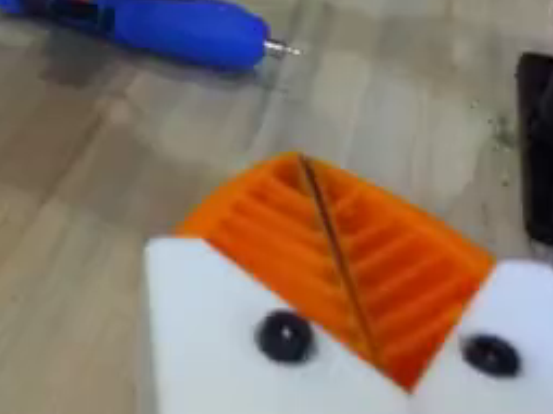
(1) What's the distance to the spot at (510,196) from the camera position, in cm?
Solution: 48.5 cm.
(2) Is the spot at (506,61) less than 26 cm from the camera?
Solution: No.
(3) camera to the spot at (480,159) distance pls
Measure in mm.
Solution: 509 mm.
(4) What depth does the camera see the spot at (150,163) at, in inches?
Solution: 17.8 in.
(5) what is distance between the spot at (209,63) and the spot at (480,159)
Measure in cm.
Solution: 17.7 cm.
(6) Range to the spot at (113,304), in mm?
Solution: 369 mm.
